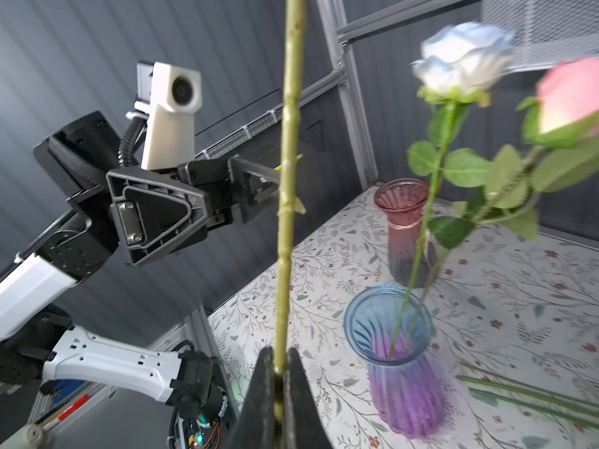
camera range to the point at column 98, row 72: 19.1 in.
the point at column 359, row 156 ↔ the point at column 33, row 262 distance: 35.0 in.
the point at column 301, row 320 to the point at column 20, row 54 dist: 29.9 in.
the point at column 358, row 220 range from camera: 32.4 in.
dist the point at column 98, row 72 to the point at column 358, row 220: 29.5 in.
